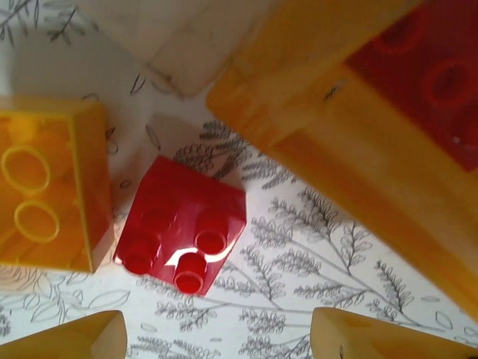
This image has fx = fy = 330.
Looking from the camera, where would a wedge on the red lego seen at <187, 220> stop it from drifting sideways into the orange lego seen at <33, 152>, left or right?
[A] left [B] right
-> A
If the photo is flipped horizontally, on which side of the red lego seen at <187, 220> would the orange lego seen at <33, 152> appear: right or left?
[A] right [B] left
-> A
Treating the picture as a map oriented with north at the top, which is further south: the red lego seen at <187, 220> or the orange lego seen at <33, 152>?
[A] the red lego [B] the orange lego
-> A
